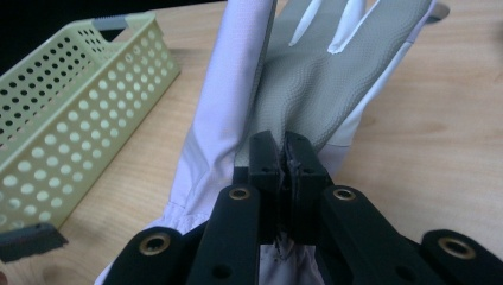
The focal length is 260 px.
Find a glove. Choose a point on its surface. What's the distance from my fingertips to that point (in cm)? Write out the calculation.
Where the fingertips would meet: at (271, 157), depth ≈ 11.2 cm
Glove: at (298, 83), depth ≈ 12.7 cm
Ahead = object depth - fingertip depth = 12.7 - 11.2 = 1.5 cm
Right of the fingertips ≈ 1.4 cm
Down from the fingertips ≈ -3.5 cm
Straight-line distance = √(ahead² + right² + down²) = √(1.5² + 1.4² + (-3.5)²) = 4.1 cm
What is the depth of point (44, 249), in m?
0.18
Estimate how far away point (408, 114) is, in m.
0.22
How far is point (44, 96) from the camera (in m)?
0.39
